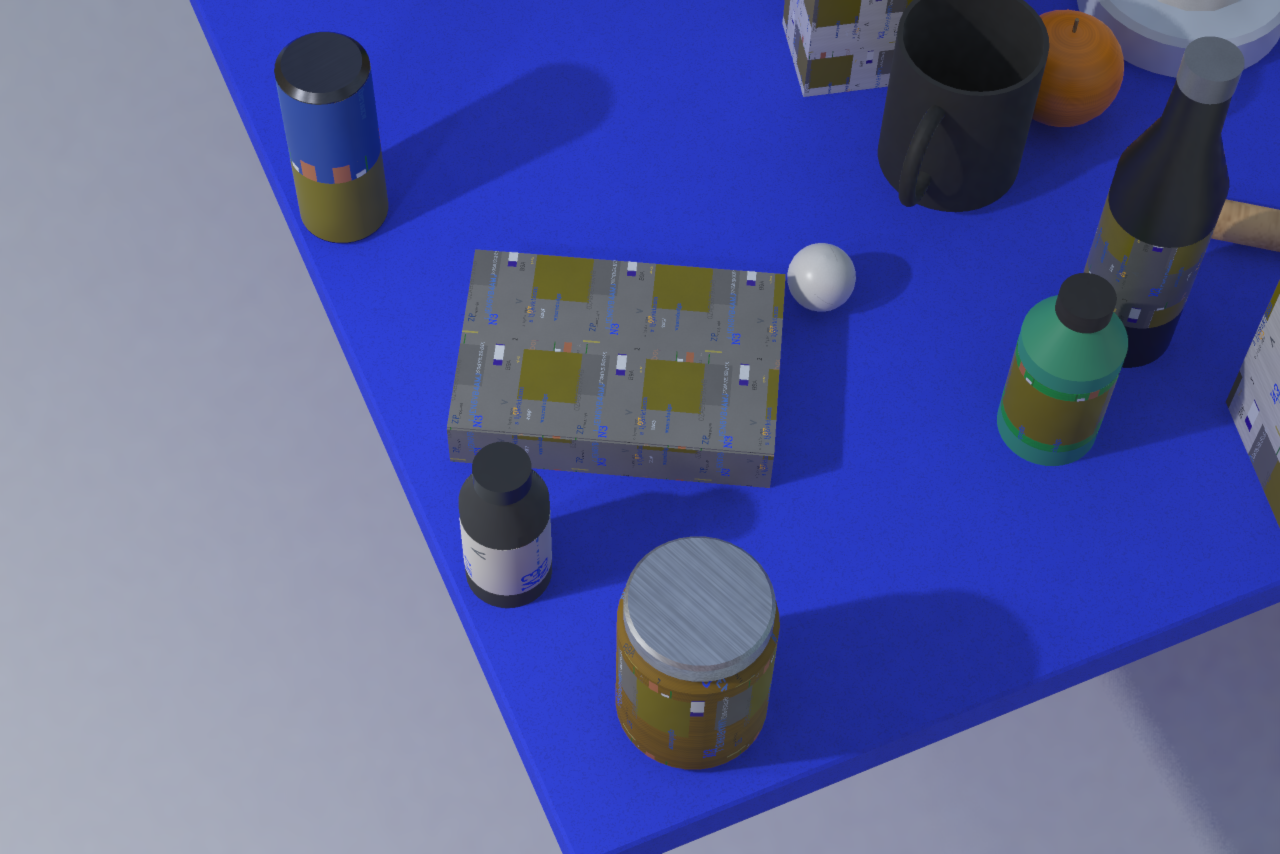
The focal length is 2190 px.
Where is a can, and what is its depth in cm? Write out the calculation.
Position in the image: (332, 135)
Opposite edges: (288, 145), (378, 129)
Span in pixels = √((378 - 288)² + (145 - 129)²) = 91 px
Real span ≈ 5.2 cm
Depth = focal length · real span / span in pixels = 2190 · 5.2 / 91 = 125.1 cm
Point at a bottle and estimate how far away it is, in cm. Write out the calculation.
Position in the image: (505, 527)
Opposite edges: (461, 527), (550, 522)
Span in pixels = √((550 - 461)² + (527 - 522)²) = 89 px
Real span ≈ 4.6 cm
Depth = focal length · real span / span in pixels = 2190 · 4.6 / 89 = 113.2 cm
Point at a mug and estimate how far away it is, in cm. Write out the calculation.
Position in the image: (953, 126)
Opposite edges: (887, 90), (1032, 114)
Span in pixels = √((1032 - 887)² + (114 - 90)²) = 147 px
Real span ≈ 8.5 cm
Depth = focal length · real span / span in pixels = 2190 · 8.5 / 147 = 126.6 cm
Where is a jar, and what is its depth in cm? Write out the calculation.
Position in the image: (695, 652)
Opposite edges: (616, 650), (774, 656)
Span in pixels = √((774 - 616)² + (656 - 650)²) = 158 px
Real span ≈ 7.7 cm
Depth = focal length · real span / span in pixels = 2190 · 7.7 / 158 = 106.7 cm
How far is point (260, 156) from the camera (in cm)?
136.4
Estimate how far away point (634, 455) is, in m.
1.21
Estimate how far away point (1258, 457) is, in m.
1.23
